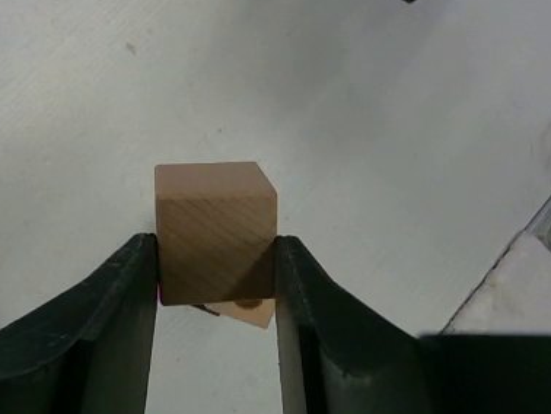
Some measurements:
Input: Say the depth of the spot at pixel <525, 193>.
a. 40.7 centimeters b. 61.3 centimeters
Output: a.
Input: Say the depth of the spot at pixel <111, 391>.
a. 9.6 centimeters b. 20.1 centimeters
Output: a.
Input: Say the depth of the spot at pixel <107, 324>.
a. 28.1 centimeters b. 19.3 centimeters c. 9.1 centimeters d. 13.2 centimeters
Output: c.
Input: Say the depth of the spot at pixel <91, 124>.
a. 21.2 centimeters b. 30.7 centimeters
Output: b.
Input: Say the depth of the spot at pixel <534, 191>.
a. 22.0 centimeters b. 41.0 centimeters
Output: b.
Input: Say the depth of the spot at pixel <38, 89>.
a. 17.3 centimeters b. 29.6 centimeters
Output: b.
